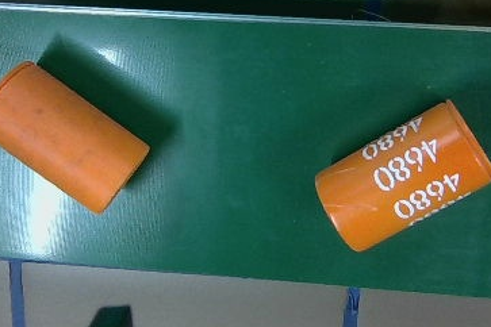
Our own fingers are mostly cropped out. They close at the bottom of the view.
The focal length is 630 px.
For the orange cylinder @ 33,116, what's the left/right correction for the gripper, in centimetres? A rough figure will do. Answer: left by 14 centimetres
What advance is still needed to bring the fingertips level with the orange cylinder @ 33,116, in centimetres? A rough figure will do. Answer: 17 centimetres
